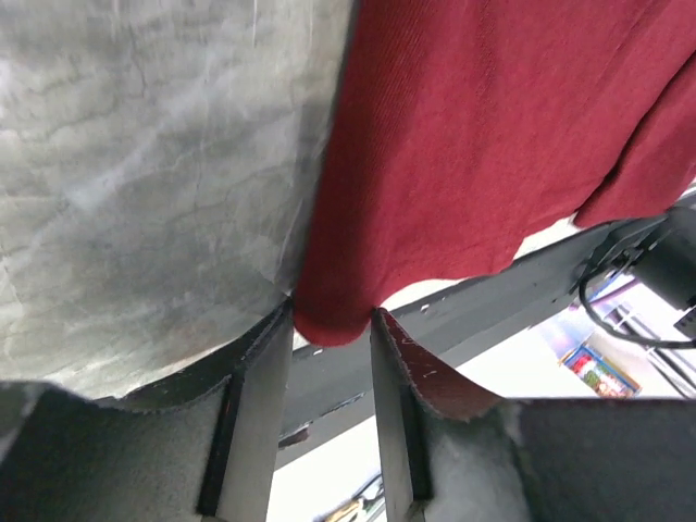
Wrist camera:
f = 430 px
[INFO] point 251,419 distance to camera: 4 inches
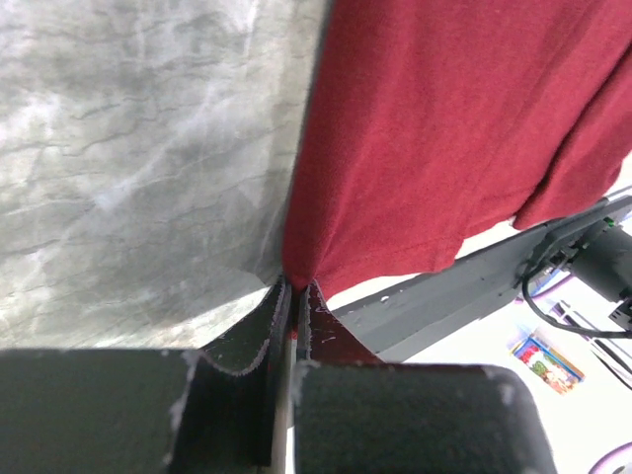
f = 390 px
[INFO] point 460,49 distance to camera: 5 inches
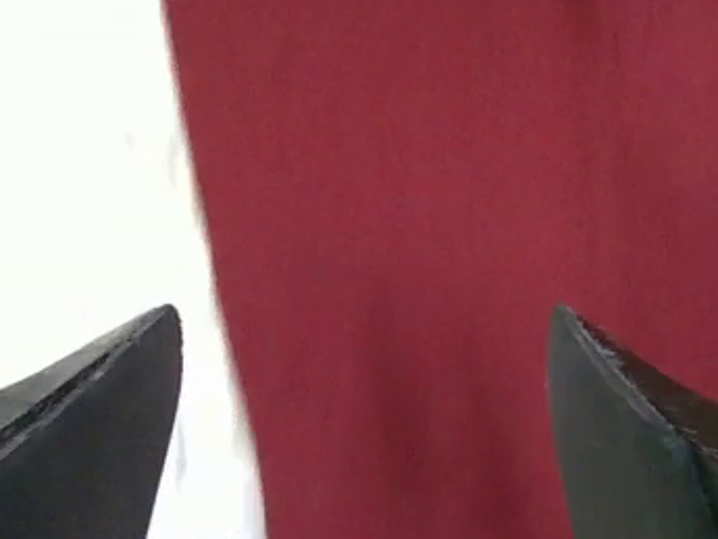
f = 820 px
[INFO] point 290,517 distance to camera: 11 inches
